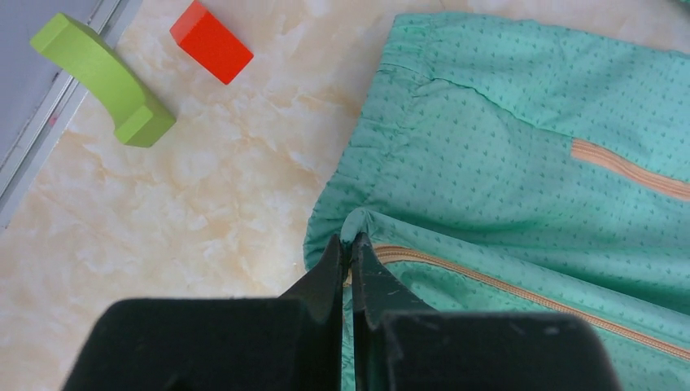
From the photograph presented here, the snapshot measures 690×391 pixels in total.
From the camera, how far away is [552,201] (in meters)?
0.193

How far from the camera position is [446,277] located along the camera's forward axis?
0.181m

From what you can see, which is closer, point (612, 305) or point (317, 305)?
point (317, 305)

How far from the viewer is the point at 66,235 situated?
8.90 inches

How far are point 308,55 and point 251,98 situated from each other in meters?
0.044

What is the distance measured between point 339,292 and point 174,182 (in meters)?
0.177

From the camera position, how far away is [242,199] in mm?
222

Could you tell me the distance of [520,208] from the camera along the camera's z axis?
19.4 cm

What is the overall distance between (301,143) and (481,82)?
0.110 meters

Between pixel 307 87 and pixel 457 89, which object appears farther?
pixel 307 87

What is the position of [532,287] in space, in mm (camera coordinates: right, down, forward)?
(93, 47, 178)

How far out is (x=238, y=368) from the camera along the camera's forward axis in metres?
0.030

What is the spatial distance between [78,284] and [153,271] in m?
0.052

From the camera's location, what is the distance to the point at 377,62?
21.6 cm

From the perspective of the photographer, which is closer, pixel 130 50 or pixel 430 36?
pixel 430 36

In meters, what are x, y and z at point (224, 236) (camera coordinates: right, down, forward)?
(-0.081, 0.026, 0.224)

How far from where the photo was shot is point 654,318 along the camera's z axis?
0.181 meters
